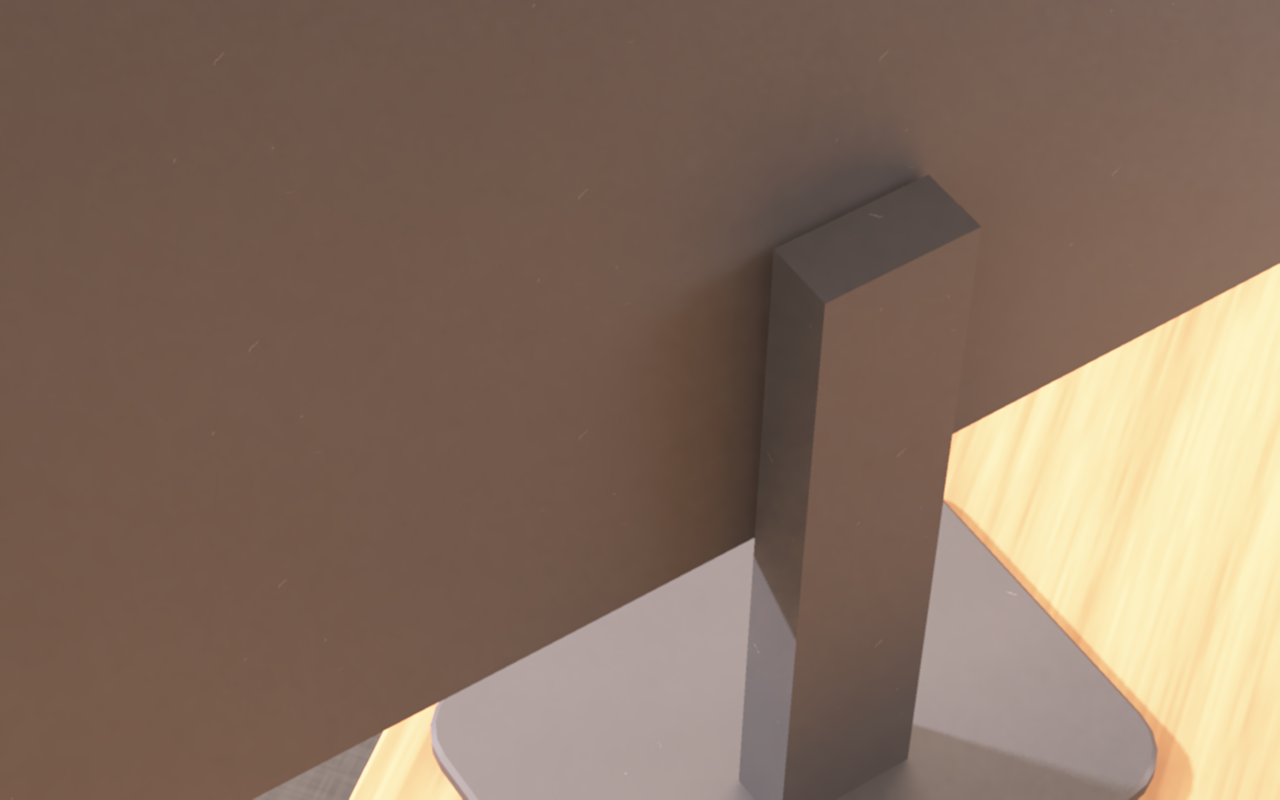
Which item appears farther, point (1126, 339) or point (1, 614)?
point (1126, 339)

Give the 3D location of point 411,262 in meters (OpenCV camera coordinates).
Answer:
(-0.058, -0.035, 0.799)

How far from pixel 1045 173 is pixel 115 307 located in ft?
1.055

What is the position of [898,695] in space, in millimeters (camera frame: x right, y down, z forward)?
(88, 100, 1061)

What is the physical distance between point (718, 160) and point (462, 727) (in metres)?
0.326

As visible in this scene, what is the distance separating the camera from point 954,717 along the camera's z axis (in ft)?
3.641

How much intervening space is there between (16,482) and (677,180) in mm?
196

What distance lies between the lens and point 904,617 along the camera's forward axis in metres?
1.025

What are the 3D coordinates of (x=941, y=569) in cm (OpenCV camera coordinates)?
(11.1, 6.3, 115.3)

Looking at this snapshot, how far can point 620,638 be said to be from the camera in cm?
113.0

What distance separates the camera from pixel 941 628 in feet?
3.724

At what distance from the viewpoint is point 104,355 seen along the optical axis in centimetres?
75.5

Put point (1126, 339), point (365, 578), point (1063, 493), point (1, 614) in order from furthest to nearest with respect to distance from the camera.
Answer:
point (1063, 493) > point (1126, 339) > point (365, 578) > point (1, 614)

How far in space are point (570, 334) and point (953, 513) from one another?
0.344m

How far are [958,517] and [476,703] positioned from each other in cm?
19.8

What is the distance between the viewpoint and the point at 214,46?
707mm

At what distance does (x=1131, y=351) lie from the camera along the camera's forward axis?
123.8 cm

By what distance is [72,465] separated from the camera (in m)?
0.776

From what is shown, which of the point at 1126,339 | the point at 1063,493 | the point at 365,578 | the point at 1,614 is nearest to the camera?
the point at 1,614

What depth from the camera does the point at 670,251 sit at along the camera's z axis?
0.861 meters

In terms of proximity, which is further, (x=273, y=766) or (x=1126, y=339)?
(x=1126, y=339)

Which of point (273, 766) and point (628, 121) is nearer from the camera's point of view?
point (628, 121)

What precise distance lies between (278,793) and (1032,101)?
40.91 inches
